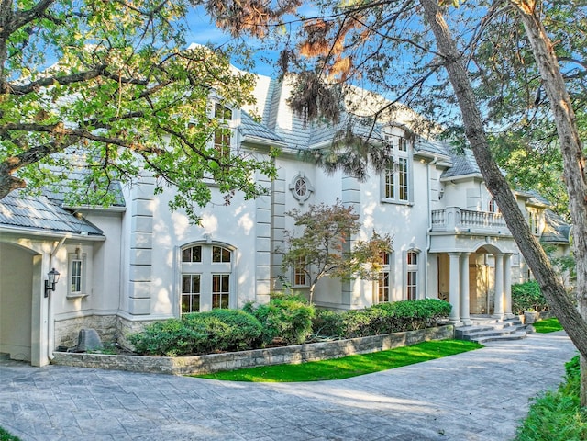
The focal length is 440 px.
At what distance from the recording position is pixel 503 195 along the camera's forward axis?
5723 mm

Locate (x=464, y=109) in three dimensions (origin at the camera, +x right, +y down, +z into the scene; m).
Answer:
(2.37, -1.53, 6.17)

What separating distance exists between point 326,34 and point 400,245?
11345 millimetres

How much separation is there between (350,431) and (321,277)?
386 inches

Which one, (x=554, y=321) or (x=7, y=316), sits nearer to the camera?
(x=7, y=316)

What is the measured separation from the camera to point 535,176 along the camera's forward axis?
14570 millimetres

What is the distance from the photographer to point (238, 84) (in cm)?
918

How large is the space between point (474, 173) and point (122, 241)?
609 inches

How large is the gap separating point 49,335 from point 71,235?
8.69ft

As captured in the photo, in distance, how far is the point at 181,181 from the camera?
913 centimetres

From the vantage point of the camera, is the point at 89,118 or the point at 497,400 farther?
the point at 497,400

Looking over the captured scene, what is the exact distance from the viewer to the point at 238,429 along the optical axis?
7520mm

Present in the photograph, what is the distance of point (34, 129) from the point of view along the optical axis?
656cm

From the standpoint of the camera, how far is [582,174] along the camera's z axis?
6695 mm

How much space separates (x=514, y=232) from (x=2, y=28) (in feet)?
24.0

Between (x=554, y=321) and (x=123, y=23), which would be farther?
(x=554, y=321)

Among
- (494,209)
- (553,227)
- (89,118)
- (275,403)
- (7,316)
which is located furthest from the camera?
(553,227)

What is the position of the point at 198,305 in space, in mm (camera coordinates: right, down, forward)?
(-3004, 2685, 14070)

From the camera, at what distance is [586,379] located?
262 inches

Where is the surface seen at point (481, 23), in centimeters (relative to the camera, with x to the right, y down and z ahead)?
(358, -374, 845)

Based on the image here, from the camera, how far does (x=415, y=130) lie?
1018cm

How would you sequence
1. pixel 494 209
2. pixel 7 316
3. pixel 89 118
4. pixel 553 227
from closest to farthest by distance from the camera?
pixel 89 118, pixel 7 316, pixel 494 209, pixel 553 227

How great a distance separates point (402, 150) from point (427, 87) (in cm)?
877
